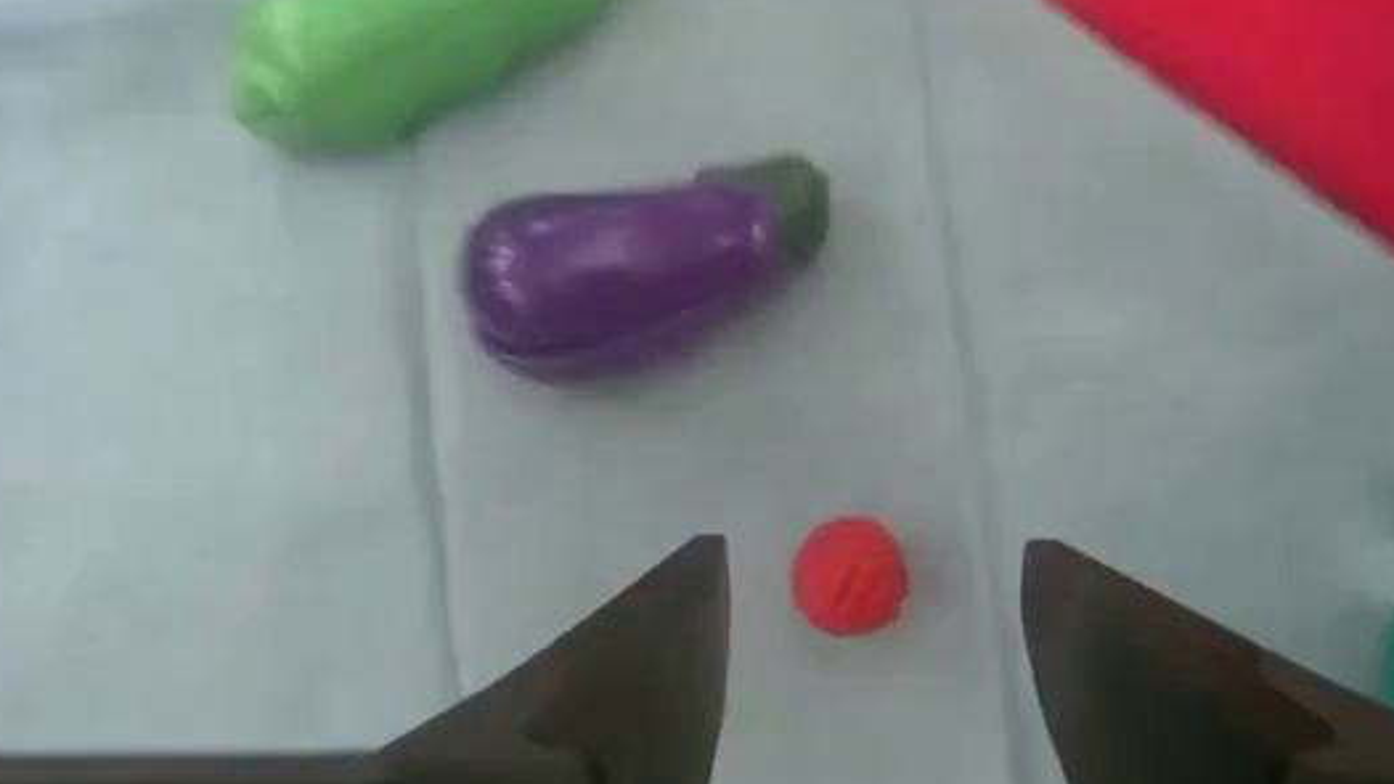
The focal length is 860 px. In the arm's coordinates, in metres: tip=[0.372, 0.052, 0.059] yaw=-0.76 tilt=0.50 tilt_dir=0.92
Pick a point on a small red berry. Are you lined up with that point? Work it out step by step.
Small red berry: pixel (849, 578)
Where the gripper would land: (879, 580)
Gap right in the picture ~ -0.005 m
Gap up in the picture ~ 0.001 m
Picture right, in the arm's axes = (cos(yaw), sin(yaw)) = (cos(-0.76), sin(-0.76)) = (0.725, -0.689)
Picture up, in the arm's axes = (-sin(yaw), cos(yaw)) = (0.689, 0.725)
Move = gap right * picture right + gap up * picture up = -0.005 * (0.725, -0.689) + 0.001 * (0.689, 0.725) = (-0.003, 0.004) m
Goal = tip + move = (0.372, 0.052) + (-0.003, 0.004) = (0.369, 0.056) m
Length of the move = sqrt((-0.003)**2 + 0.004**2) = 0.005 m
Lined up (within 0.02 m)? 0.005 < 0.02, so yes
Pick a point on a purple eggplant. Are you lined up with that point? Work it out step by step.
Purple eggplant: pixel (626, 266)
Where the gripper would land: (879, 580)
Gap right in the picture ~ -0.045 m
Gap up in the picture ~ 0.056 m
Picture right, in the arm's axes = (cos(yaw), sin(yaw)) = (cos(-0.76), sin(-0.76)) = (0.725, -0.689)
Picture up, in the arm's axes = (-sin(yaw), cos(yaw)) = (0.689, 0.725)
Move = gap right * picture right + gap up * picture up = -0.045 * (0.725, -0.689) + 0.056 * (0.689, 0.725) = (0.006, 0.072) m
Goal = tip + move = (0.372, 0.052) + (0.006, 0.072) = (0.378, 0.124) m
Length of the move = sqrt(0.006**2 + 0.072**2) = 0.072 m
Lined up (within 0.02 m)? 0.072 >= 0.02, so no
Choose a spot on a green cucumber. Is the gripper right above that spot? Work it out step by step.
Green cucumber: pixel (398, 54)
Where the gripper would land: (879, 580)
Gap right in the picture ~ -0.093 m
Gap up in the picture ~ 0.102 m
Picture right, in the arm's axes = (cos(yaw), sin(yaw)) = (cos(-0.76), sin(-0.76)) = (0.725, -0.689)
Picture up, in the arm's axes = (-sin(yaw), cos(yaw)) = (0.689, 0.725)
Move = gap right * picture right + gap up * picture up = -0.093 * (0.725, -0.689) + 0.102 * (0.689, 0.725) = (0.003, 0.138) m
Goal = tip + move = (0.372, 0.052) + (0.003, 0.138) = (0.375, 0.190) m
Length of the move = sqrt(0.003**2 + 0.138**2) = 0.138 m
Lined up (within 0.02 m)? 0.138 >= 0.02, so no
